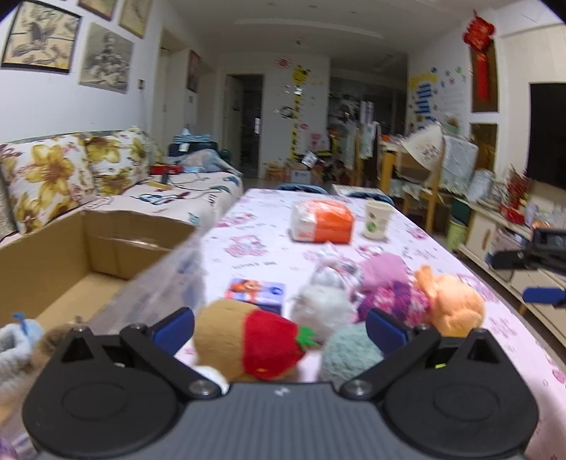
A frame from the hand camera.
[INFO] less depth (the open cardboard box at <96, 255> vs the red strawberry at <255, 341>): red strawberry
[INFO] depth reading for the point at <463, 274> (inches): 16.2
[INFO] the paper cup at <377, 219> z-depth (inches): 21.0
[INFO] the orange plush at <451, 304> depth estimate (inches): 9.2
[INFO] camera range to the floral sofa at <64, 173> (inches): 28.3
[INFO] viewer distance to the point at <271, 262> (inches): 16.4
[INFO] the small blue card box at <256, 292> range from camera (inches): 11.5
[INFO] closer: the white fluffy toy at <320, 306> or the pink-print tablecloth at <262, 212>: white fluffy toy
